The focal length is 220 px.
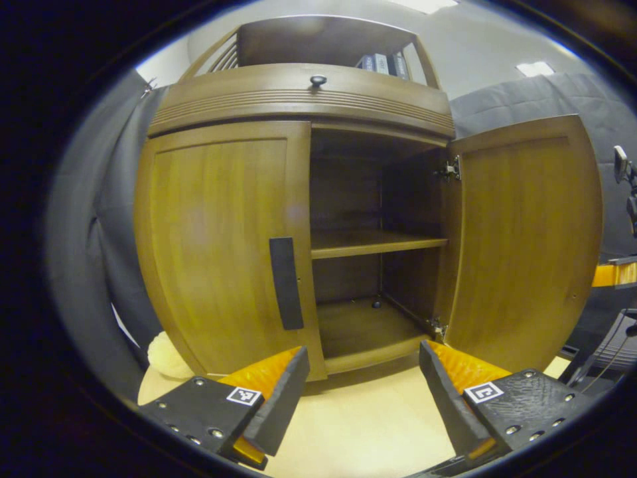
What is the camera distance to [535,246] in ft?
0.450

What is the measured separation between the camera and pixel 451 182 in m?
0.258

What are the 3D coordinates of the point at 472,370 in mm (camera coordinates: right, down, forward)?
(80, 84, 72)

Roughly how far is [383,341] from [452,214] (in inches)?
11.58

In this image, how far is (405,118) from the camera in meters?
0.223

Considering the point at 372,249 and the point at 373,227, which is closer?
the point at 372,249

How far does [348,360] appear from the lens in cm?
30.0

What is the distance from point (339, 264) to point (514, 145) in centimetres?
50.5

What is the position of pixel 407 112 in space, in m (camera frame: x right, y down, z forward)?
(0.110, -0.199, 0.223)

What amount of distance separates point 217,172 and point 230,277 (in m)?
0.128

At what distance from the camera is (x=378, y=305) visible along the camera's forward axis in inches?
20.54

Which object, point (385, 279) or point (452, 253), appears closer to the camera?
point (452, 253)

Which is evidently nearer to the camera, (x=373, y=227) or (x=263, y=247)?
(x=263, y=247)

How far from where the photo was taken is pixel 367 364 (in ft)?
0.984

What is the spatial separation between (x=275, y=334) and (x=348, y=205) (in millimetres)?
405

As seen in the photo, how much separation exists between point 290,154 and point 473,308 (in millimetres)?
338

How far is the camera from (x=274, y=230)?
221 mm

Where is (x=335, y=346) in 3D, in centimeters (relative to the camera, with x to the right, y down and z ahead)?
(2.2, 23.1, 35.3)

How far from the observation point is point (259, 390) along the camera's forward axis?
0.082 m

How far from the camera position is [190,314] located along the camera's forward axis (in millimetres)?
216

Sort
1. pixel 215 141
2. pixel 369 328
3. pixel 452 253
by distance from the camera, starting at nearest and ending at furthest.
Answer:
pixel 215 141
pixel 452 253
pixel 369 328

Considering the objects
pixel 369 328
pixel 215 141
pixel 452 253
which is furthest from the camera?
pixel 369 328

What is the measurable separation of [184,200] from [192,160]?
49 millimetres
